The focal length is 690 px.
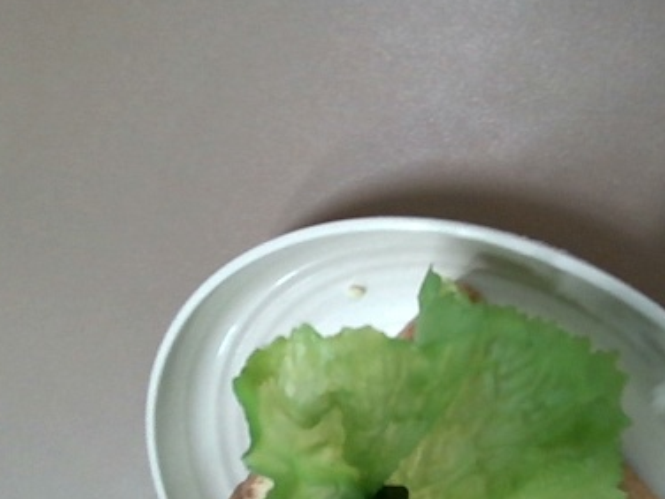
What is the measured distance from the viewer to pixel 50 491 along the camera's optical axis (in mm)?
327

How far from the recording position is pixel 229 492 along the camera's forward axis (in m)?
0.244

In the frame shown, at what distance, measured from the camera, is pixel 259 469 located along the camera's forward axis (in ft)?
0.468

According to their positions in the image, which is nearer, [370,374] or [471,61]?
[370,374]

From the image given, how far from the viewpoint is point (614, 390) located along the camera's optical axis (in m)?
0.146

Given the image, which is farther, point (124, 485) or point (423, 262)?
point (124, 485)

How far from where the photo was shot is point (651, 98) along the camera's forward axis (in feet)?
0.493

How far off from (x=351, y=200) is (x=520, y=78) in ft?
0.194

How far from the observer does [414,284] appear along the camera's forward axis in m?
0.185

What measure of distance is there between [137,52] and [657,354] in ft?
0.554

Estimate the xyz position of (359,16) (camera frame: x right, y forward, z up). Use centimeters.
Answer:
(0.7, 17.6, 5.9)

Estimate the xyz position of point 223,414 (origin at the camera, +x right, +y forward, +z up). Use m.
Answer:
(-0.036, 0.234, -0.056)

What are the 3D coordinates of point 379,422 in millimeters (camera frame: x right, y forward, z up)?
(10, 142, -36)

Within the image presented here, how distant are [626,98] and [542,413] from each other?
7.5 centimetres

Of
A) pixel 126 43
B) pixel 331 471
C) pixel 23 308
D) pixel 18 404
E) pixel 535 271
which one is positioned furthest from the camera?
pixel 18 404

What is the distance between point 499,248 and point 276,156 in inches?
3.02

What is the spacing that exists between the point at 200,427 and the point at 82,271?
7.3 cm

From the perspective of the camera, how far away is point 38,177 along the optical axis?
0.825 ft

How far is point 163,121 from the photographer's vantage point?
21.7cm

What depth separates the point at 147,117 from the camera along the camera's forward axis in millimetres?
220

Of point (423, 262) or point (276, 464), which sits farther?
point (423, 262)

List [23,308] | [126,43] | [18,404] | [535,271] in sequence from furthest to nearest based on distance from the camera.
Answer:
1. [18,404]
2. [23,308]
3. [126,43]
4. [535,271]
